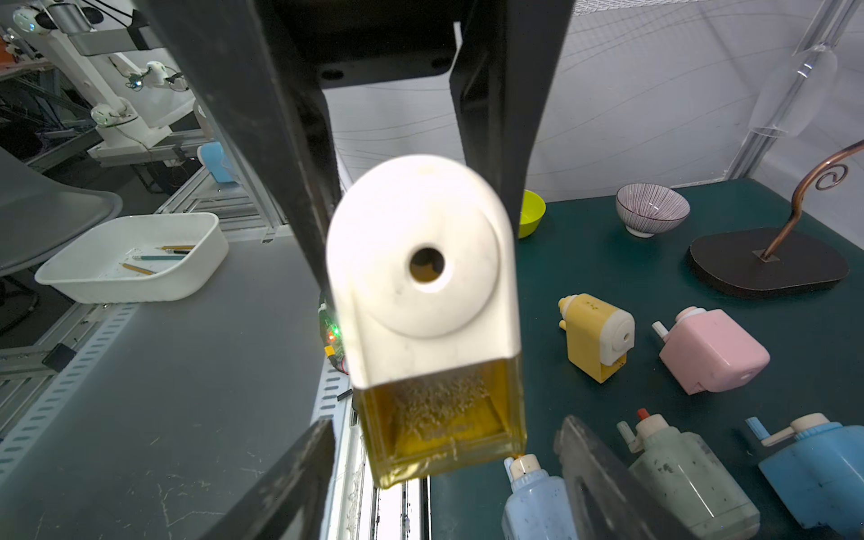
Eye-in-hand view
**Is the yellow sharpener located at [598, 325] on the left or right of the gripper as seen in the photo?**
Right, no doubt.

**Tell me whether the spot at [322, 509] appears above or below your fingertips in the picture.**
The spot at [322, 509] appears below the fingertips in the picture.

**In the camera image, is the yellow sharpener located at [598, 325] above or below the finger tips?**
In the camera image, the yellow sharpener located at [598, 325] is above the finger tips.

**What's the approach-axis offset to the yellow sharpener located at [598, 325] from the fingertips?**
8.3 inches or so.

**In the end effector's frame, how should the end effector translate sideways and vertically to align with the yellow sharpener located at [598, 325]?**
Go 6.6 inches right and 4.6 inches down.

